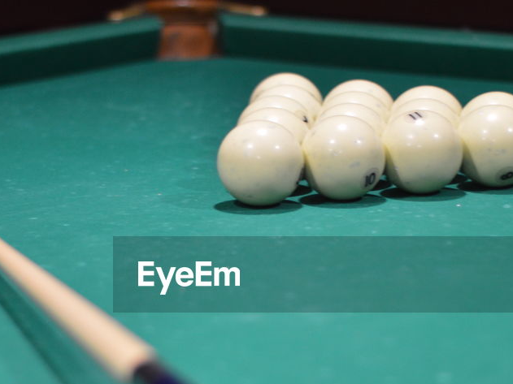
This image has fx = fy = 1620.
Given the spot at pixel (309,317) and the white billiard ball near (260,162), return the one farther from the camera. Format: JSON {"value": "white billiard ball near (260,162)"}
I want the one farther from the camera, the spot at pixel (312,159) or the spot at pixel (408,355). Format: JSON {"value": "spot at pixel (312,159)"}
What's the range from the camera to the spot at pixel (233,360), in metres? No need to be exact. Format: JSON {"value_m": 0.98}
